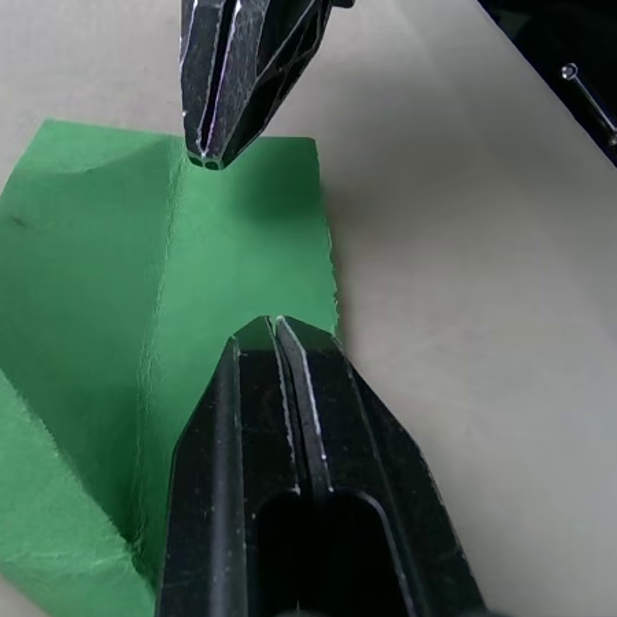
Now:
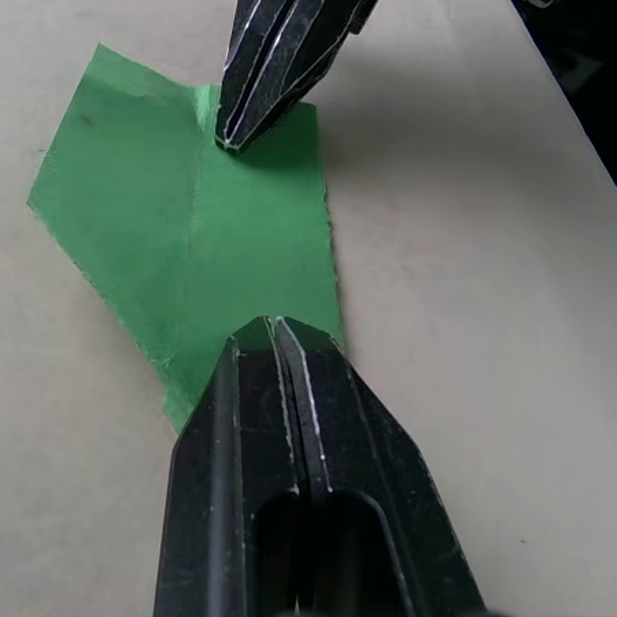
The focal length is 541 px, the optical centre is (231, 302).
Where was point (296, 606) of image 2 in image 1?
on the gripper
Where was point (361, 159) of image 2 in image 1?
[351, 209]
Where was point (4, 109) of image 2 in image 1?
out of view
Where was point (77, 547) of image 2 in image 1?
out of view
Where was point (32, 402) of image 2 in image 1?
out of view
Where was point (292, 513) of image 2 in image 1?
on the gripper
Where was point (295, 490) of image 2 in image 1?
on the gripper
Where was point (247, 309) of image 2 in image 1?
hidden
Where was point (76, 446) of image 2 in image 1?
out of view
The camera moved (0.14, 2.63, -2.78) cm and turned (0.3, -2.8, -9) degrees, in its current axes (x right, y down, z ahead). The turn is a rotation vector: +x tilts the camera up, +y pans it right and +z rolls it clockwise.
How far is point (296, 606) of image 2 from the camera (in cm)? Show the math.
Match in image 1: it moves with the camera, so can't triangulate
Depth ≈ 6.0 cm
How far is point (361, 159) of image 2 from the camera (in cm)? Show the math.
Match in image 1: (351, 209)
Lens distortion: small
With the camera's turn undone = (351, 209) rotated by (-0.3, 2.8, 9) degrees = (392, 233)
Parallax in y = 233 − 159 = 74 px
Pixels from centre = 233 − 302 = -69 px
Depth = (focal length × move down − pixels from centre × move ahead) ÷ parallax = (541 × 2.63 − (-69) × (-2.78)) ÷ 74 = (1422.83 − 191.82) ÷ 74 = 1231.01 ÷ 74 = 16.6 cm
